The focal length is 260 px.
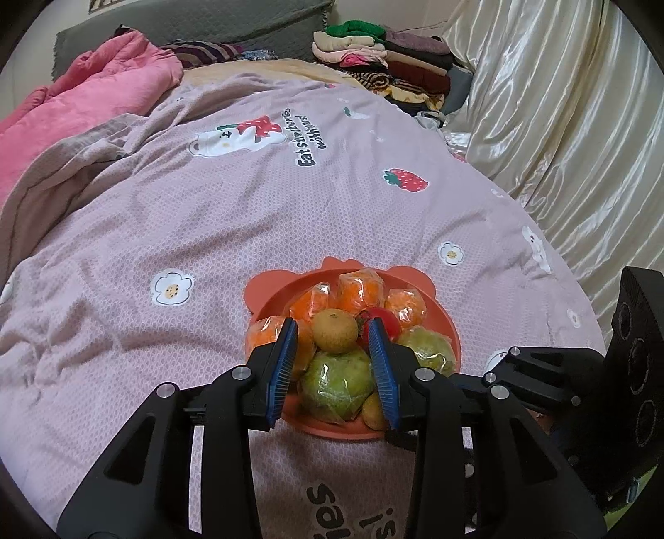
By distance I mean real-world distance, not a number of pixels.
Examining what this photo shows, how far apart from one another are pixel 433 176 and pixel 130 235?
416mm

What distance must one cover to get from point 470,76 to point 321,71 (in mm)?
1067

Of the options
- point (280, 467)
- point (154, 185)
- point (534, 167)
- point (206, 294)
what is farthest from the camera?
point (534, 167)

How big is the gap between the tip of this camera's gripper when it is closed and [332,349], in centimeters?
1.5

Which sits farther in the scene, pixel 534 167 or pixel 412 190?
pixel 534 167

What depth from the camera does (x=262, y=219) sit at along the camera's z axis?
22.5cm

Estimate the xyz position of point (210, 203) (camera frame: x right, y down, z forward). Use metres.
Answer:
(-0.118, -0.060, 0.223)

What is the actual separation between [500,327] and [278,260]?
22.4 centimetres

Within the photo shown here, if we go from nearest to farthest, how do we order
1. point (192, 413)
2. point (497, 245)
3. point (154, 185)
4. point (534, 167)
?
point (192, 413) < point (154, 185) < point (497, 245) < point (534, 167)

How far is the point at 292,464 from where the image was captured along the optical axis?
0.118 m

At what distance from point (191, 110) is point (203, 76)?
658mm

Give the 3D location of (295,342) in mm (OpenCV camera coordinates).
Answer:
(-17, 37, 117)

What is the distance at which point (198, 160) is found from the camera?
0.278m

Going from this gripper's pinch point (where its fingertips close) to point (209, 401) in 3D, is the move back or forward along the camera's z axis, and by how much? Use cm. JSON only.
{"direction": "back", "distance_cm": 6.6}

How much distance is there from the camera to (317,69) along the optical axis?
1052 millimetres

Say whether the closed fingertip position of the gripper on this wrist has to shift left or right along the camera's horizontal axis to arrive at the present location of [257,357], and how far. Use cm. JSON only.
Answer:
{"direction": "left", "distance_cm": 2.9}

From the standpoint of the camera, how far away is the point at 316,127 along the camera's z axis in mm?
416

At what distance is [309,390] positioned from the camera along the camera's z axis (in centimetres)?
13.0

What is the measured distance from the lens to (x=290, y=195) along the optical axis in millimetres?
261

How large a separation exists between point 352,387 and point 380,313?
0.171 ft

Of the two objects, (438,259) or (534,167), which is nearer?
(438,259)

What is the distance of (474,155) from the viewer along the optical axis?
3.698 ft

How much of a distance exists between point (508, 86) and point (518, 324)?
1.468m

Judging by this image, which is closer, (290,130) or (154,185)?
(154,185)

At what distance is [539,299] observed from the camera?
0.863 feet

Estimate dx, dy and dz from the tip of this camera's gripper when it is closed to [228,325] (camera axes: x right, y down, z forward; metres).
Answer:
(-0.072, 0.007, 0.033)

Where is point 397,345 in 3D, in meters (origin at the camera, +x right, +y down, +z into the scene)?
(0.027, 0.033, 0.099)
